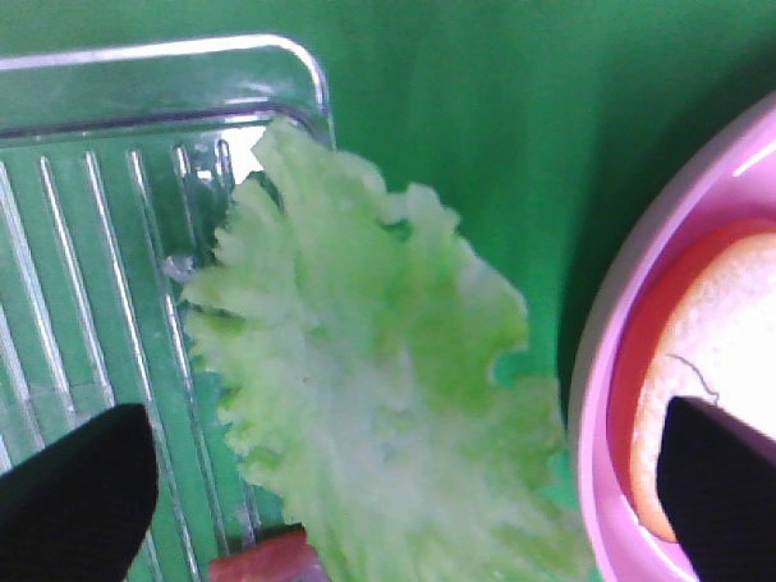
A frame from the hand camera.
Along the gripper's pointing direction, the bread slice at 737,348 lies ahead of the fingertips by 5cm.
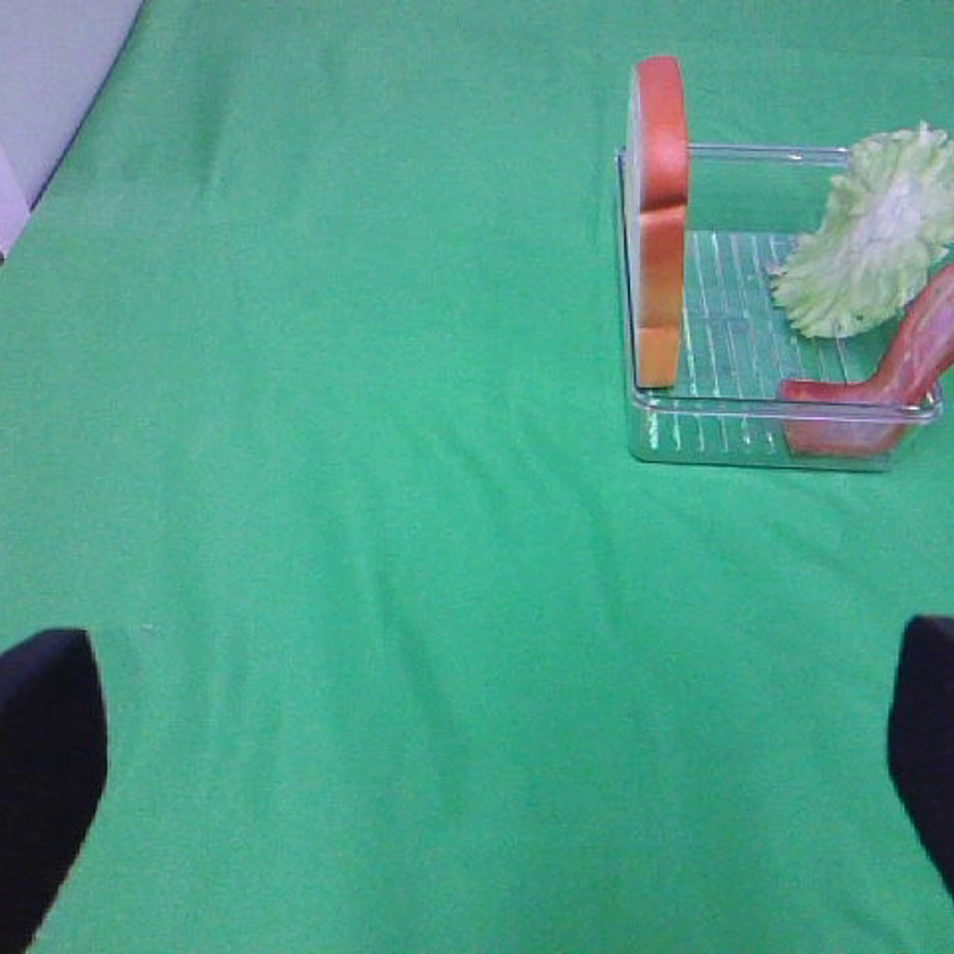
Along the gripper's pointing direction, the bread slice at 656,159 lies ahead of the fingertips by 32cm.
